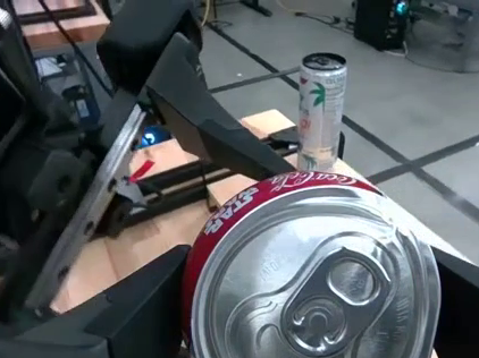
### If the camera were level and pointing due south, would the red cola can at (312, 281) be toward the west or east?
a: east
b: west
b

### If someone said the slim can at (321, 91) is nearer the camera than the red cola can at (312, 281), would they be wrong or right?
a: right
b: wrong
b

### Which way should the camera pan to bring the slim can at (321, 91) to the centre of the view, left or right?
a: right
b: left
a

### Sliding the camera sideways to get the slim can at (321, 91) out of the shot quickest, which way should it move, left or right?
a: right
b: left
b

